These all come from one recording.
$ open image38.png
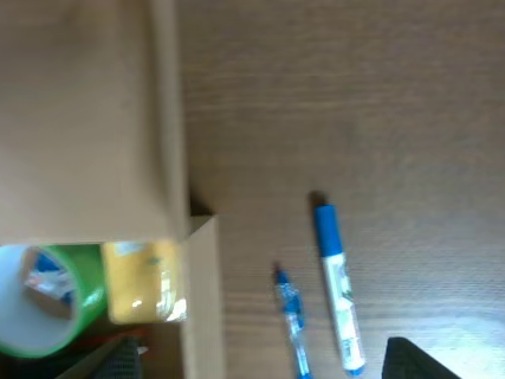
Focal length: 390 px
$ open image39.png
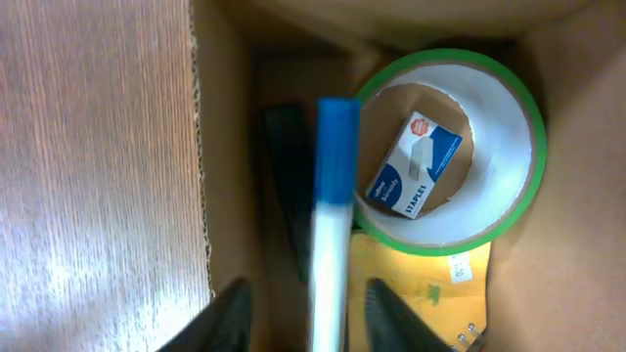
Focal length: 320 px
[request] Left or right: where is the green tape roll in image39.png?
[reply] right
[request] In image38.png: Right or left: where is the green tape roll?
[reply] left
